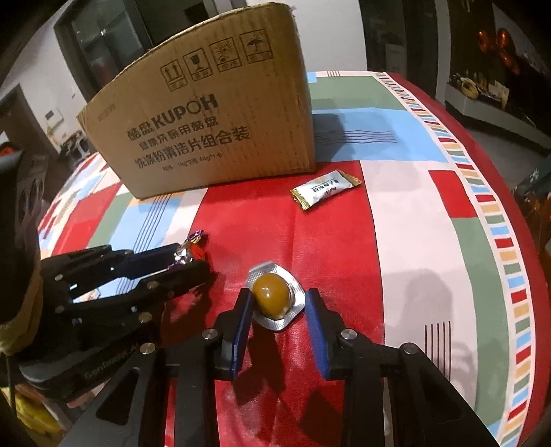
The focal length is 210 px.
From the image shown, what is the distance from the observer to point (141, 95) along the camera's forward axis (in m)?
0.117

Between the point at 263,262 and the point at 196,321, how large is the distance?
6.5 cm

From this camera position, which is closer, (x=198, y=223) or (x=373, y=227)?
(x=373, y=227)

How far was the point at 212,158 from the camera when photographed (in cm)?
17.9

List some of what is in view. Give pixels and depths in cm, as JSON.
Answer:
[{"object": "foil blister", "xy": [276, 297], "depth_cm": 11.7}, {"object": "white sachet", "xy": [325, 188], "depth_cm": 16.4}, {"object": "cardboard box", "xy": [213, 127], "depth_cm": 15.0}]

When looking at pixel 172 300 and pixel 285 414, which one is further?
pixel 172 300

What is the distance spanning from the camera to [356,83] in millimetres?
324

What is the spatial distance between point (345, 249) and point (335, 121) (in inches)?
7.41

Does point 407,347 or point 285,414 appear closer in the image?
point 407,347

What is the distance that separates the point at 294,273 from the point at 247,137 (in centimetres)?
11.3

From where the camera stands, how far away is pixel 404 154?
0.599 ft

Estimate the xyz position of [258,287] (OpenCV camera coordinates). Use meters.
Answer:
(-0.012, 0.030, 0.121)

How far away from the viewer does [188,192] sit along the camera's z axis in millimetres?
220

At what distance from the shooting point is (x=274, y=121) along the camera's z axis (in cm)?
14.3

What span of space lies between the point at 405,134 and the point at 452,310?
203 mm

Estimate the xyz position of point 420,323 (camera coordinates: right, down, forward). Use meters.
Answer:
(0.087, 0.053, 0.101)

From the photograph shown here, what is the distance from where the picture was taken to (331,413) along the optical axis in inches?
3.39

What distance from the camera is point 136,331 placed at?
71 mm
